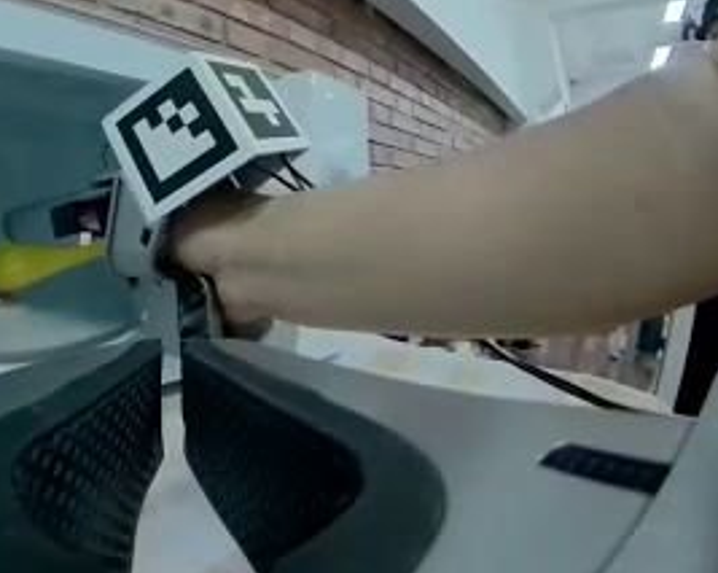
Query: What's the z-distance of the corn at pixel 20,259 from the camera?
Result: 22.5 centimetres.
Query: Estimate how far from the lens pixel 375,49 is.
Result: 103.2 centimetres.
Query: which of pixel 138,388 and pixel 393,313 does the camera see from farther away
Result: Pixel 393,313.
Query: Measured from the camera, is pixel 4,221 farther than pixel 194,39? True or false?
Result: False.
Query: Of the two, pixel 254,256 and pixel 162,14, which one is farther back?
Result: Pixel 162,14.
